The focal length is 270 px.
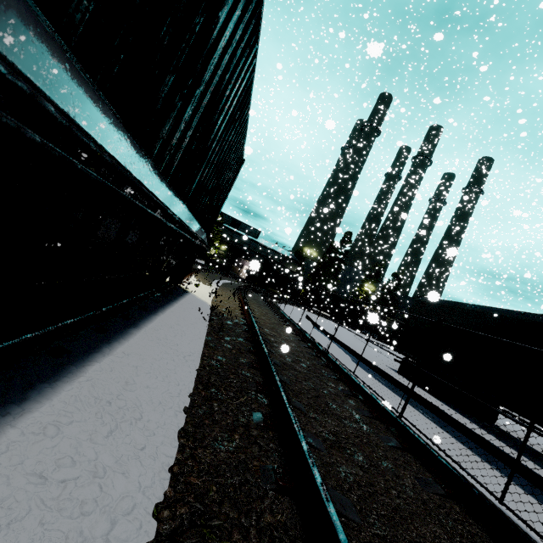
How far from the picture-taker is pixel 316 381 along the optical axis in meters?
4.88

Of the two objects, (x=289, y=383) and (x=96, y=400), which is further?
(x=289, y=383)

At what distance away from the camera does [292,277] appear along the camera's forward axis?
41.4 m

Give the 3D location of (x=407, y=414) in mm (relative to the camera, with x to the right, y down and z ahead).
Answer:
(3094, 3248, 6168)

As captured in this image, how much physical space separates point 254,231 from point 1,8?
56.6m

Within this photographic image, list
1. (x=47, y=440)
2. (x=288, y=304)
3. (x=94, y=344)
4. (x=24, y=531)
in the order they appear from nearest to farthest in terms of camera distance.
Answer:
(x=24, y=531)
(x=47, y=440)
(x=94, y=344)
(x=288, y=304)

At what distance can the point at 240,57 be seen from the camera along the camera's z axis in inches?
127

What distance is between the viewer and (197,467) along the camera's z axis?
1.78 metres

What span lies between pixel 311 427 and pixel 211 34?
382 cm

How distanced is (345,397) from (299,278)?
5.43 m

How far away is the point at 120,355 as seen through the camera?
2486 millimetres

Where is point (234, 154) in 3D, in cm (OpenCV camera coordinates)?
(-81, -257, 598)

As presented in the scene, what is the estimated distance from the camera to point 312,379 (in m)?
4.89

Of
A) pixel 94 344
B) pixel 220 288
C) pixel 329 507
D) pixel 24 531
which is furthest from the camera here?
pixel 220 288

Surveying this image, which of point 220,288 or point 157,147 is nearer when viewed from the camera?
point 157,147

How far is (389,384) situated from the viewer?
11117 millimetres

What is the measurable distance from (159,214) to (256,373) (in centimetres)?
256

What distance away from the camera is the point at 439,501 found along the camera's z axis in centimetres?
268

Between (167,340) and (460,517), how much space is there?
11.7 feet

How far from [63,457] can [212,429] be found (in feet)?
3.57

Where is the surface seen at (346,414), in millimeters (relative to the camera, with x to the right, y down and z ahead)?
(1084, 2063, 3918)

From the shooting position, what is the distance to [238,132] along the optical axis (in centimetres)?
520

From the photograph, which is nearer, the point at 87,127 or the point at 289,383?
the point at 87,127
